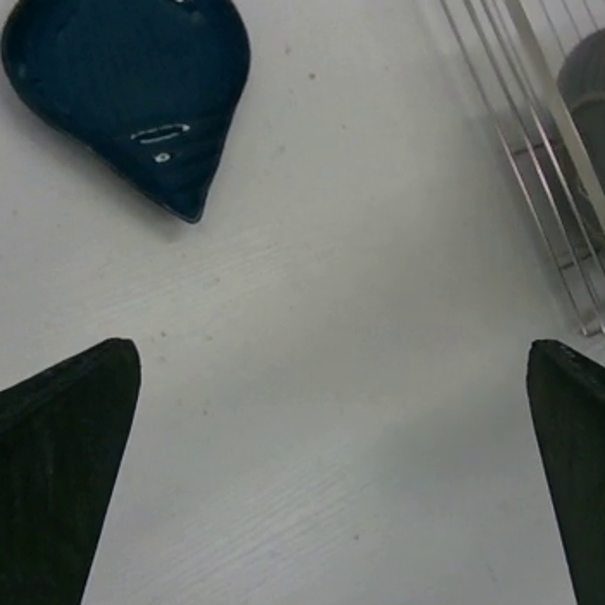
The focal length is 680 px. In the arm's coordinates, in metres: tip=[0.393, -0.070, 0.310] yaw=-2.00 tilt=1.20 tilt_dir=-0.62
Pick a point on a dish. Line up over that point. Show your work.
Dish: pixel (123, 47)
Spot straight below the gripper: (132, 429)
Offset right in the picture ≈ -0.031 m
Offset up in the picture ≈ 0.238 m
Picture right, in the arm's axes = (cos(yaw), sin(yaw)) = (cos(-2.00), sin(-2.00)) = (-0.416, -0.909)
Picture up, in the arm's axes = (-sin(yaw), cos(yaw)) = (0.909, -0.416)
Move = offset right * picture right + offset up * picture up = -0.031 * (-0.416, -0.909) + 0.238 * (0.909, -0.416) = (0.229, -0.071) m
New position = tip + move = (0.393, -0.070) + (0.229, -0.071) = (0.622, -0.141) m
Distance to move = sqrt(0.229^2 + (-0.071)^2) = 0.240 m
Lined up before moving (within 0.02 m)? 0.240 >= 0.02, so no
